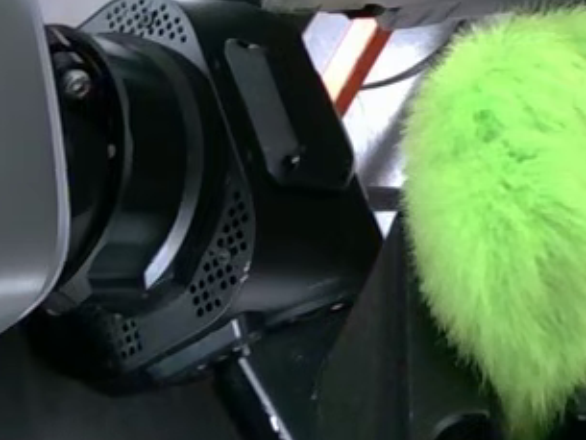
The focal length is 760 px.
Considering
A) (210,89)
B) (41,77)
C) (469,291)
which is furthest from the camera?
(210,89)

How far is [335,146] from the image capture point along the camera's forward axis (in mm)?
201

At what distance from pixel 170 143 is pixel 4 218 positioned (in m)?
0.044

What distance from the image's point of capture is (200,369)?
19.6 centimetres

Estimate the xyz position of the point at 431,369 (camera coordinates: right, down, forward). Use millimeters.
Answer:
(12, 13, 66)

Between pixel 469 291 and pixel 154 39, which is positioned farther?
pixel 154 39

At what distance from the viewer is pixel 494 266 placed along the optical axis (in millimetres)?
61

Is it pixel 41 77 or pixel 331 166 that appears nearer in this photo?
pixel 41 77

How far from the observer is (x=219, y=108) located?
0.182 meters

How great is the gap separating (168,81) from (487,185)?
0.413 ft

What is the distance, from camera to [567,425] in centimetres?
6.3

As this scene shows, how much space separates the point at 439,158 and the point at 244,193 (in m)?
0.115

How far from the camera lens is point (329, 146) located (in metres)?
0.199

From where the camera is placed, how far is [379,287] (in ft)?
0.245

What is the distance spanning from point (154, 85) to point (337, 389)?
11.9 centimetres

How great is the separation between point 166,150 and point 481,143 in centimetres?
11.7

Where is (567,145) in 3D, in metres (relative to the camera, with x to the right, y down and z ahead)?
(0.023, -0.006, 0.062)

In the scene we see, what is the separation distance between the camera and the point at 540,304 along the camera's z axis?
0.200 ft

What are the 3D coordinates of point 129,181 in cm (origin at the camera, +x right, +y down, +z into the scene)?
(-3.3, -0.8, 16.3)

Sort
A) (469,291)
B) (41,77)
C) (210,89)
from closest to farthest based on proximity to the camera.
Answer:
(469,291) → (41,77) → (210,89)

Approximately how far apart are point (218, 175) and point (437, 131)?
11.8 cm

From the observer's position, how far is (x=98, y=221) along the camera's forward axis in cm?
16.5
